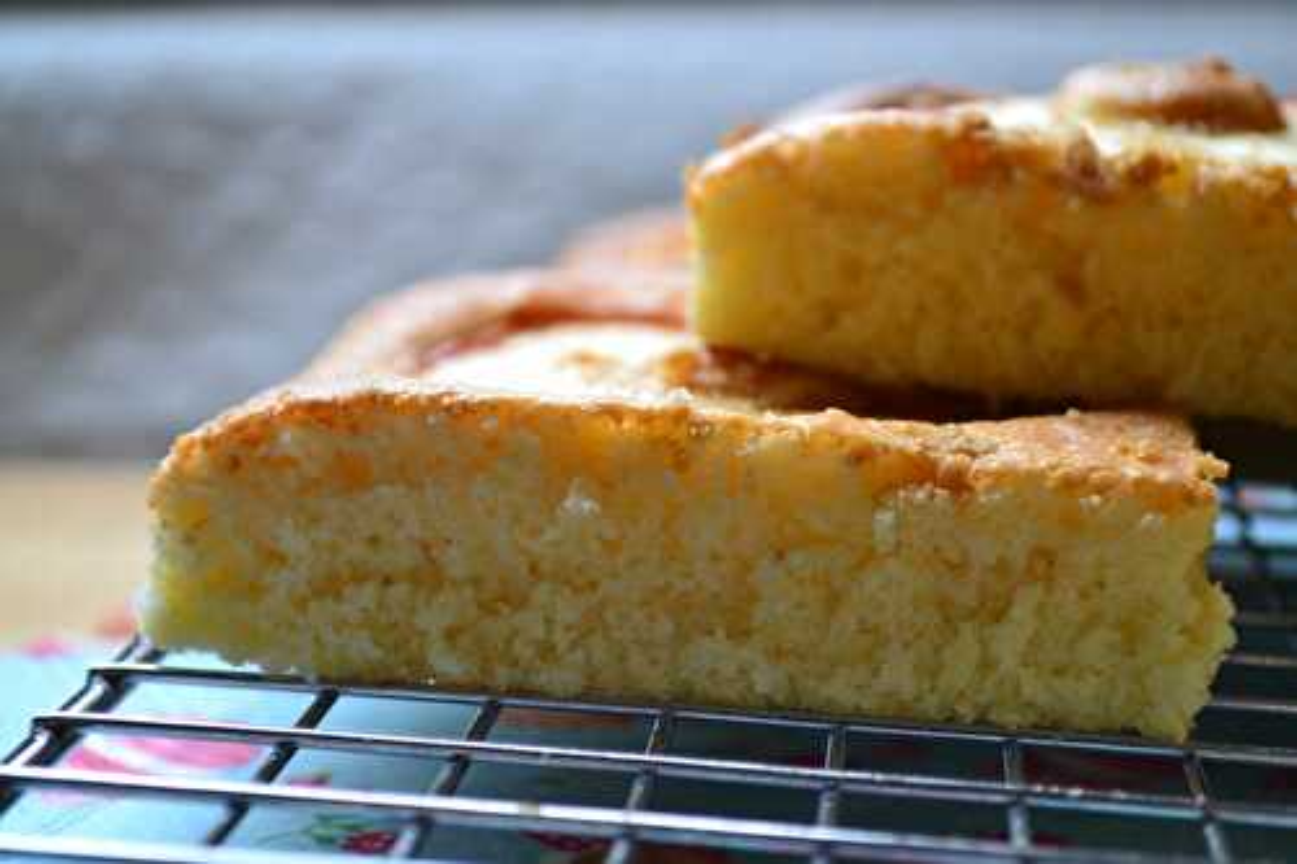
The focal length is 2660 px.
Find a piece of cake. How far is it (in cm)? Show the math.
Pixel: (683, 522)
Edge pixels: (162, 476), (1220, 592)
Size in the image = √((1220 - 162)² + (592 - 476)²) = 1064 px
Actual size ≈ 9.3 cm
Distance from the camera = focal length × actual size / size in the image = 2660 × 9.3 / 1064 = 23.3 cm
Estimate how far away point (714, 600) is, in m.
0.233
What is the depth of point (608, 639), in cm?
23.6
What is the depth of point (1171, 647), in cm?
22.6
